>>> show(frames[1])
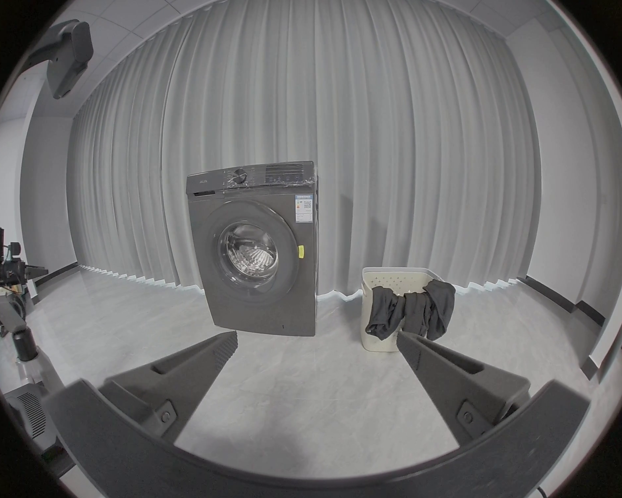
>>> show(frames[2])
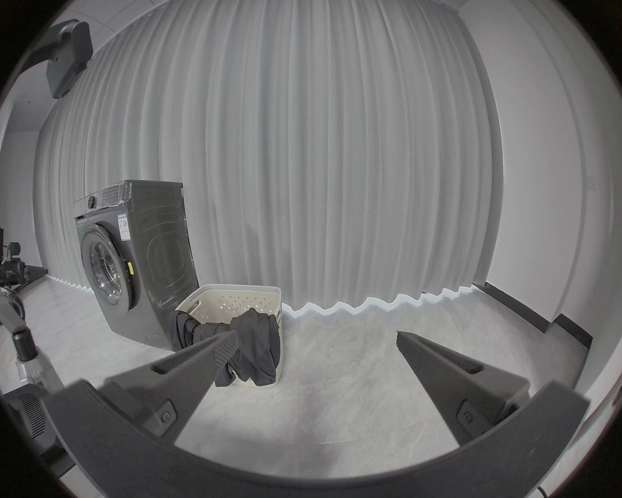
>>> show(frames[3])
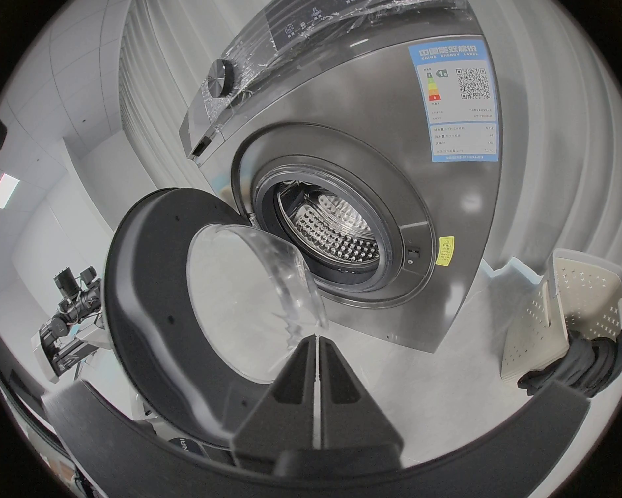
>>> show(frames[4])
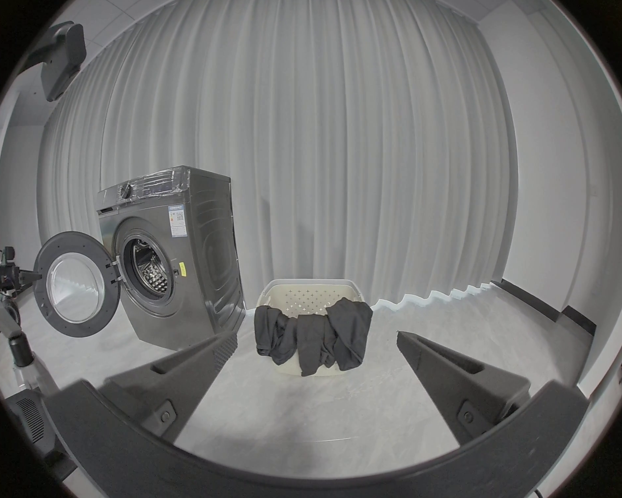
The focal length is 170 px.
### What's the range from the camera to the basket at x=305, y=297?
Estimated at 79.1 centimetres.

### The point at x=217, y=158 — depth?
85.2 centimetres, roughly.

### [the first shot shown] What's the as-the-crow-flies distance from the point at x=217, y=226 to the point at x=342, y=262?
About 83.1 centimetres.

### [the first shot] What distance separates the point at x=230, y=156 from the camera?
101.4 centimetres, roughly.

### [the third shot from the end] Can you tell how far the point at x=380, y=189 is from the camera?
Its depth is about 89.3 centimetres.

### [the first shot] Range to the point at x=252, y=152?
I'd estimate 103.5 centimetres.

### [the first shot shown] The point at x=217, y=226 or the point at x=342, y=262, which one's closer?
The point at x=217, y=226 is nearer.

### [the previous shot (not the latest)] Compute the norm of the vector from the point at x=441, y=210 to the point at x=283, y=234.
Best guess: 39.1 centimetres.

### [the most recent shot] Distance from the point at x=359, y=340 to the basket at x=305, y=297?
It comes to 35.0 centimetres.

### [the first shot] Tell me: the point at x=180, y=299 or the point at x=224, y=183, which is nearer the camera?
The point at x=224, y=183 is the nearer one.

